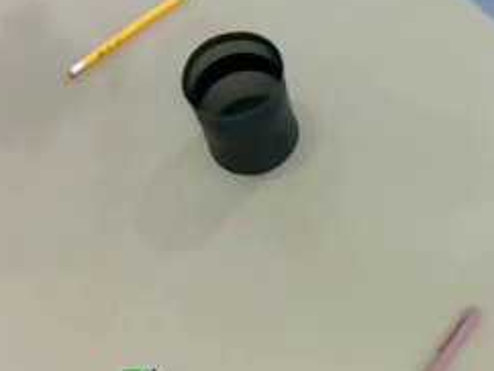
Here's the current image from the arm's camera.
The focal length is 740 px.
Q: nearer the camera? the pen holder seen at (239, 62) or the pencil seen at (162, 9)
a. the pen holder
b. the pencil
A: a
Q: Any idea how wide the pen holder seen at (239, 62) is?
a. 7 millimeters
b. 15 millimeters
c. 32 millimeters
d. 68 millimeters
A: d
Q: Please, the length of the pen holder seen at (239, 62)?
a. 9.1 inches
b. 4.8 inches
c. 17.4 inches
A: b
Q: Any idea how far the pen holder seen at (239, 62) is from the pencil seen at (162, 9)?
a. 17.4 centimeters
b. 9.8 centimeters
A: a
